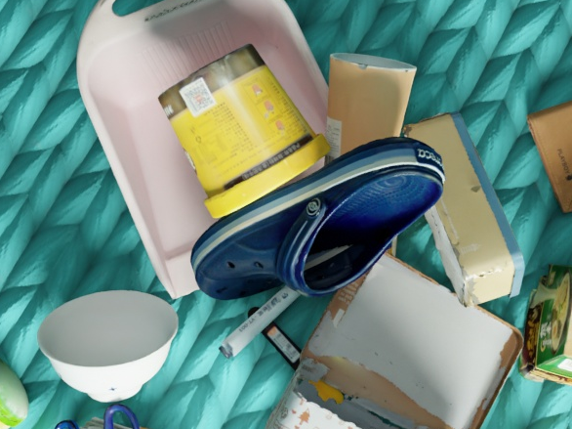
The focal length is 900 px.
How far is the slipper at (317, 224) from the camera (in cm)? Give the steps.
Edge pixels: (201, 291), (443, 164)
True size across the line of sight ≈ 23.3 cm
Apparent size = √((443 − 201)² + (291 − 164)²) = 273 px
Distance = focal length × true size ÷ apparent size = 900 × 23.3 ÷ 273 = 76.8 cm
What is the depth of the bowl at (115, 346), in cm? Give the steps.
Edge pixels: (36, 334), (176, 333)
True size across the line of sight ≈ 12.4 cm
Apparent size = √((176 − 36)² + (334 − 333)²) = 140 px
Distance = focal length × true size ÷ apparent size = 900 × 12.4 ÷ 140 = 79.7 cm
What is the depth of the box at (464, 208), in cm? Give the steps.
Edge pixels: (429, 117), (498, 298)
True size across the line of sight ≈ 17.6 cm
Apparent size = √((498 − 429)² + (298 − 117)²) = 194 px
Distance = focal length × true size ÷ apparent size = 900 × 17.6 ÷ 194 = 81.6 cm
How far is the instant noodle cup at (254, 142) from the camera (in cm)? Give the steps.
Edge pixels: (206, 65), (276, 189)
True size across the line of sight ≈ 12.2 cm
Apparent size = √((276 − 206)² + (189 − 65)²) = 142 px
Distance = focal length × true size ÷ apparent size = 900 × 12.2 ÷ 142 = 77.3 cm
